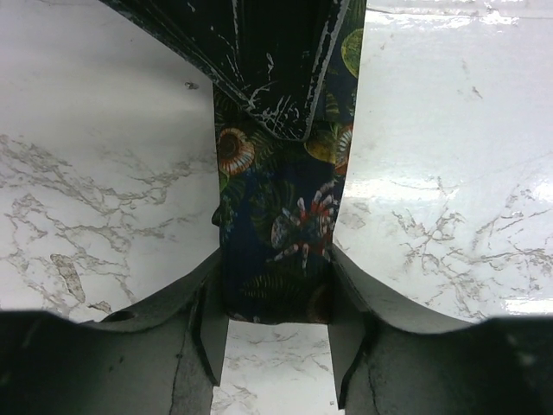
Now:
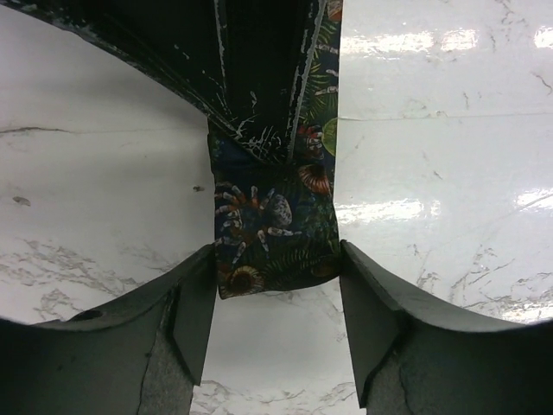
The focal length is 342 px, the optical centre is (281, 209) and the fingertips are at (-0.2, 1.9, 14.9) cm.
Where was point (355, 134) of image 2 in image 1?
[382, 31]
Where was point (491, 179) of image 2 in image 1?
[541, 104]
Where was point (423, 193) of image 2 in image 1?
[457, 114]
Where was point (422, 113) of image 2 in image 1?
[468, 9]
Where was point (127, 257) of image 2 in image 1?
[108, 163]
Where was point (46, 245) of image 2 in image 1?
[16, 141]
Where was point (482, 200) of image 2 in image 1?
[527, 129]
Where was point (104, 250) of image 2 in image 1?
[82, 152]
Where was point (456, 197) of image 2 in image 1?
[496, 123]
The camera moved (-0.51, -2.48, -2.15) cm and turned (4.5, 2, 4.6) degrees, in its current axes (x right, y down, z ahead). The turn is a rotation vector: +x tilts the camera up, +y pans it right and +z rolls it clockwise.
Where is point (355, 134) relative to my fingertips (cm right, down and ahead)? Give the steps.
Match in image 1: (382, 31)
Lens distortion: small
Corrected for the turn = (382, 31) rotated by (-4.5, -2, -4.6) degrees = (353, 59)
Disparity in y = 59 - 134 = -75 px
Pixels from centre = 59 - 209 = -150 px
Depth = (focal length * move down - pixels from centre * move ahead) / disparity = (342 * (-2.48) - (-150) * (-2.15)) / (-75) = (-848.16 - 322.5) / (-75) = -1170.66 / (-75) = 15.6 cm
Right of the camera = (x - centre x) * depth / focal length = (355 - 281) * 15.6 / 342 = 3.4 cm
Down from the camera = (y - centre y) * depth / focal length = (134 - 209) * 15.6 / 342 = -3.4 cm
From the fingertips = (right, down, depth) - fingertips = (3.4, -3.4, 15.6) - (-0.2, 1.9, 14.9) = (3.6, -5.3, 0.7) cm
Between the fingers? no
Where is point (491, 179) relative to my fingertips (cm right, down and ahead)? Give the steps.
Match in image 1: (541, 104)
Lens distortion: small
Corrected for the turn = (541, 104) rotated by (-4.5, -2, -4.6) degrees = (509, 116)
Disparity in y = 116 - 179 = -63 px
Pixels from centre = 116 - 209 = -93 px
Depth = (focal length * move down - pixels from centre * move ahead) / disparity = (342 * (-2.48) - (-93) * (-2.15)) / (-63) = (-848.16 - 199.95) / (-63) = -1048.11 / (-63) = 16.6 cm
Right of the camera = (x - centre x) * depth / focal length = (491 - 281) * 16.6 / 342 = 10.2 cm
Down from the camera = (y - centre y) * depth / focal length = (179 - 209) * 16.6 / 342 = -1.5 cm
From the fingertips = (right, down, depth) - fingertips = (10.2, -1.5, 16.6) - (-0.2, 1.9, 14.9) = (10.4, -3.4, 1.7) cm
Between the fingers? no
